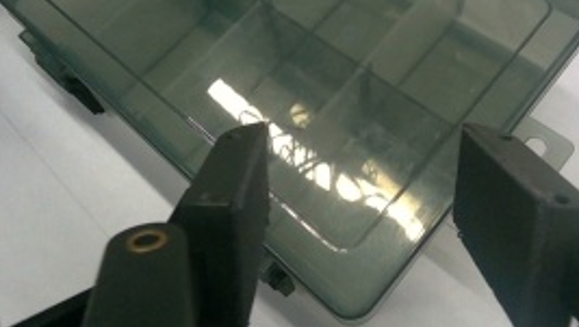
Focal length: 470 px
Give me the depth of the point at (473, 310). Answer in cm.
16
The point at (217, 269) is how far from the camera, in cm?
8
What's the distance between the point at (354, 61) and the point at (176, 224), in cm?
10
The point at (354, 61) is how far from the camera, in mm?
158
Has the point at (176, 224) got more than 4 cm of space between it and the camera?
Yes.
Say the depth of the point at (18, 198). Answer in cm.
21
